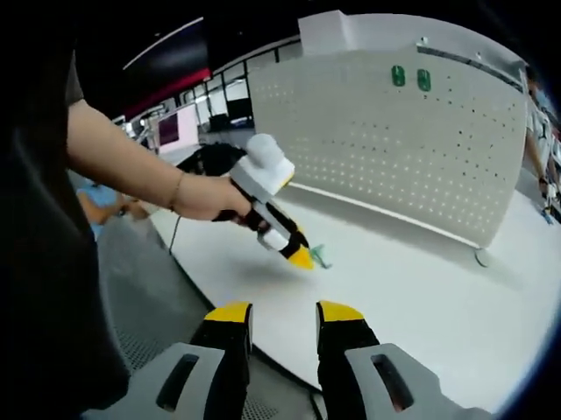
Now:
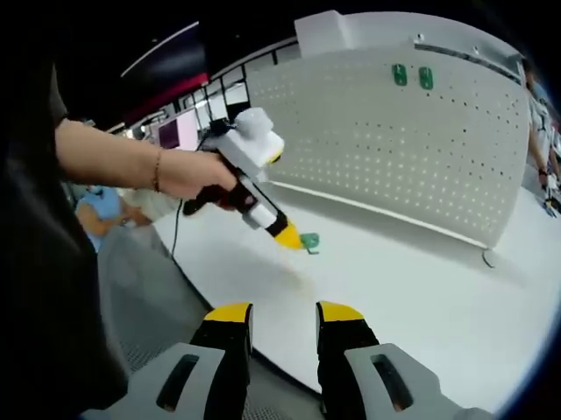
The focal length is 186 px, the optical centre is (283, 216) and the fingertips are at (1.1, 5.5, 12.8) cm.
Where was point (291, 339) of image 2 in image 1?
[289, 334]
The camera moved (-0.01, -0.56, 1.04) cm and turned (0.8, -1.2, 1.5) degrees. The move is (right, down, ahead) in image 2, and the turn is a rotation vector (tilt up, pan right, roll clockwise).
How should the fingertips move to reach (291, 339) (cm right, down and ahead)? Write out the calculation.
Match in image 1: (289, 334)
Lens distortion: too large to triangulate
Depth by eye ≈ 21.1 cm
Right of the camera ≈ 1.0 cm
Down from the camera ≈ 16.5 cm
Offset = (right, down, depth) − fingertips = (1.0, 16.5, 21.1) − (1.1, 5.5, 12.8) = (-0.1, 11.0, 8.3) cm
Would the fingertips close on that exact spot? no
